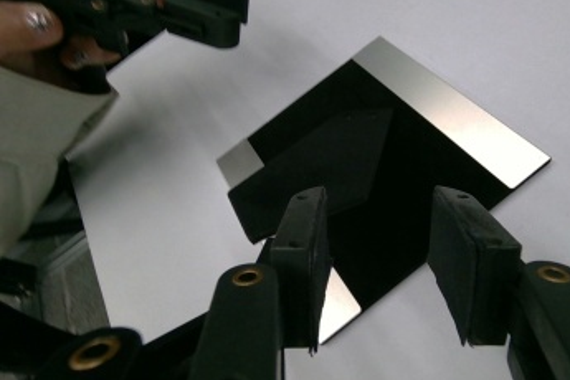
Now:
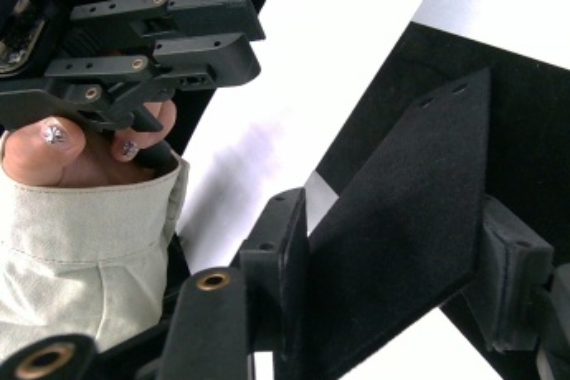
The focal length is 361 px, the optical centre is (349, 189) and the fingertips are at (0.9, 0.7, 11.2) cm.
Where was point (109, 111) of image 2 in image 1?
[104, 23]
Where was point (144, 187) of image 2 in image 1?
[78, 98]
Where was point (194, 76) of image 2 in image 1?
[188, 28]
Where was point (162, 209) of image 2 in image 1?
[78, 126]
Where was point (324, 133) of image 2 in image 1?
[261, 112]
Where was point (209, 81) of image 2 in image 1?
[198, 36]
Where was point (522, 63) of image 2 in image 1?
[412, 114]
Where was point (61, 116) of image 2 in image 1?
[50, 8]
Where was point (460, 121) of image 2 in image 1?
[368, 135]
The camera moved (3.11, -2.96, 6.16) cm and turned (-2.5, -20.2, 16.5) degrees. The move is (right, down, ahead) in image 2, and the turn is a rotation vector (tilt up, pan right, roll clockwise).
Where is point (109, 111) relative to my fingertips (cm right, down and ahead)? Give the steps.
Same point in image 1: (104, 23)
Lens distortion: small
Corrected for the turn = (104, 23) rotated by (2.5, 20.2, -16.5) degrees = (224, 82)
Disparity in x = 224 - 109 = 115 px
Pixels from centre = 224 - 349 = -125 px
Depth = (focal length * move right - pixels from centre * move ahead) / disparity = (361 * 3.11 - (-125) * 6.16) / 115 = (1122.71 - (-770)) / 115 = 1892.71 / 115 = 16.5 cm
Right of the camera = (x - centre x) * depth / focal length = (109 - 349) * 16.5 / 361 = -11.0 cm
Down from the camera = (y - centre y) * depth / focal length = (111 - 189) * 16.5 / 361 = -3.6 cm
Offset = (right, down, depth) - fingertips = (-11.0, -3.6, 16.5) - (0.9, 0.7, 11.2) = (-11.9, -4.3, 5.3) cm
Between the fingers? no
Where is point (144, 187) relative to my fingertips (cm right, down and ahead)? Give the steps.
Same point in image 1: (78, 98)
Lens distortion: small
Corrected for the turn = (78, 98) rotated by (2.5, 20.2, -16.5) degrees = (225, 150)
Disparity in x = 225 - 144 = 81 px
Pixels from centre = 225 - 349 = -124 px
Depth = (focal length * move right - pixels from centre * move ahead) / disparity = (361 * 3.11 - (-124) * 6.16) / 81 = (1122.71 - (-763.84)) / 81 = 1886.55 / 81 = 23.3 cm
Right of the camera = (x - centre x) * depth / focal length = (144 - 349) * 23.3 / 361 = -13.2 cm
Down from the camera = (y - centre y) * depth / focal length = (187 - 189) * 23.3 / 361 = -0.1 cm
Offset = (right, down, depth) - fingertips = (-13.2, -0.1, 23.3) - (0.9, 0.7, 11.2) = (-14.1, -0.8, 12.1) cm
Between the fingers? no
